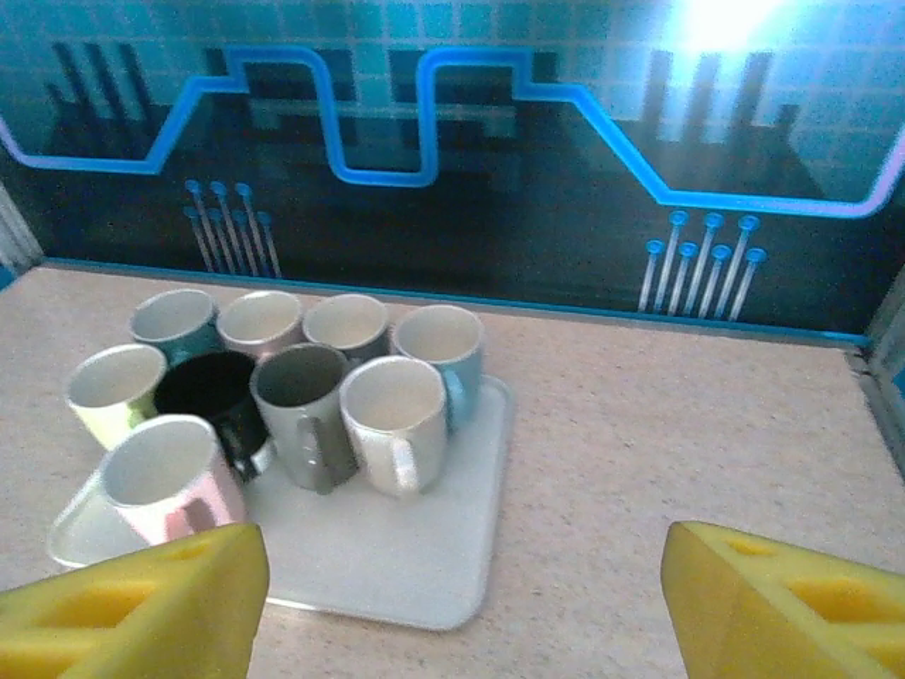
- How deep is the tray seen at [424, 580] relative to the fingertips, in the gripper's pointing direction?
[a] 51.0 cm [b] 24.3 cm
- b
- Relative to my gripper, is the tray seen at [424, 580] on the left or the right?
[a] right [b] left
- b
